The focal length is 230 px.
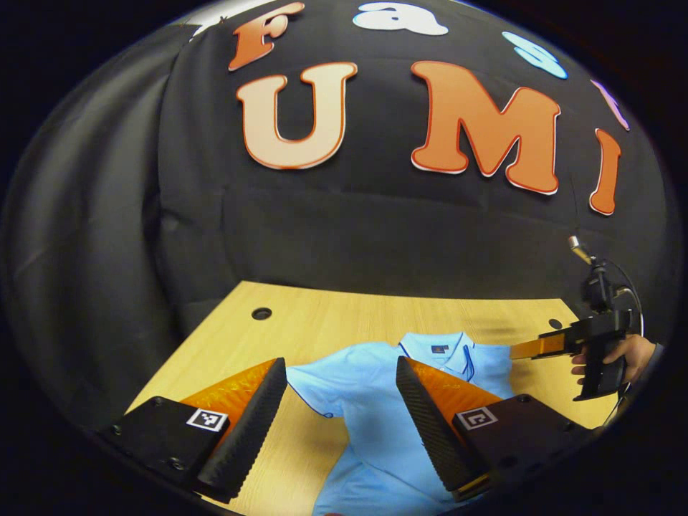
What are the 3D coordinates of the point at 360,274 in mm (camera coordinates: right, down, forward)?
(44, 51, 612)

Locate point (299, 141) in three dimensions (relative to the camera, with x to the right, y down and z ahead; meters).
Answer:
(-0.098, -0.298, 0.447)

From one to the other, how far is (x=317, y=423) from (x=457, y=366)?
293mm

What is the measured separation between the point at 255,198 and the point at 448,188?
46.5cm

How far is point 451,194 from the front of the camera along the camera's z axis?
1.457 feet

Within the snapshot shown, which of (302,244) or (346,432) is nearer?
(346,432)

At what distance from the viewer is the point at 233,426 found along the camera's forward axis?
2.31 inches

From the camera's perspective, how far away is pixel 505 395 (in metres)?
0.269

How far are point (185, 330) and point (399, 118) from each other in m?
0.922

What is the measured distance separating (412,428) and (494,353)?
264 millimetres

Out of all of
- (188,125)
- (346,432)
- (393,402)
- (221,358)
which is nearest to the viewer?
(346,432)

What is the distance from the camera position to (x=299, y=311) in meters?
0.570

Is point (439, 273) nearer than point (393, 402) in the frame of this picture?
No

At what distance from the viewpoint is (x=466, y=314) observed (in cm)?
53.5

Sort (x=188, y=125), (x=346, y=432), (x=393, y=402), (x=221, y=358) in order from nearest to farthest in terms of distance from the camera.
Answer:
1. (x=346, y=432)
2. (x=393, y=402)
3. (x=221, y=358)
4. (x=188, y=125)

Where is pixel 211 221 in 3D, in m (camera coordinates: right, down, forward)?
(-0.396, -0.129, 0.599)

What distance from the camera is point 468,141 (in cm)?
36.7

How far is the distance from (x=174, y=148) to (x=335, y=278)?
0.690 metres

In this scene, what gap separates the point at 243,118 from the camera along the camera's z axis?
43.4cm

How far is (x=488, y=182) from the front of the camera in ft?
1.333

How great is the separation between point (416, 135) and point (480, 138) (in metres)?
0.143

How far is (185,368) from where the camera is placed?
13.67 inches
